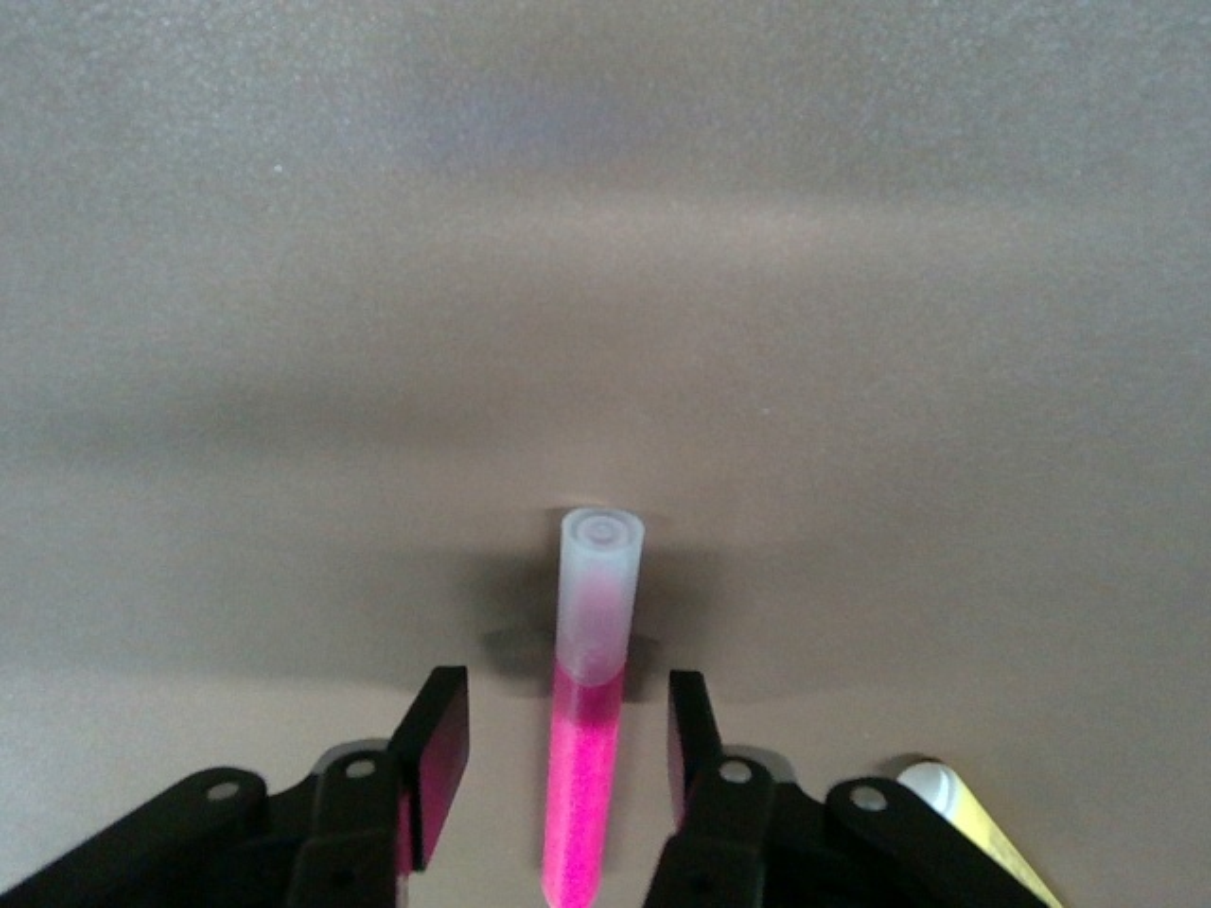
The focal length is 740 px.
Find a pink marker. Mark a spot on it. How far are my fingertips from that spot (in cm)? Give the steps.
Where the fingertips would meet: pixel (564, 739), depth ≈ 16.4 cm
Pink marker: pixel (583, 759), depth ≈ 16.9 cm
Ahead = object depth - fingertip depth = 16.9 - 16.4 = 0.5 cm
Right of the fingertips ≈ 0.4 cm
Down from the fingertips ≈ 0.7 cm
Distance = √(ahead² + right² + down²) = √(0.5² + 0.4² + 0.7²) = 0.9 cm
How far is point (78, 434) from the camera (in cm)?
14.1
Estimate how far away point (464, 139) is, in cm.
11.0
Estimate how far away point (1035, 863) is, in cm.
20.0
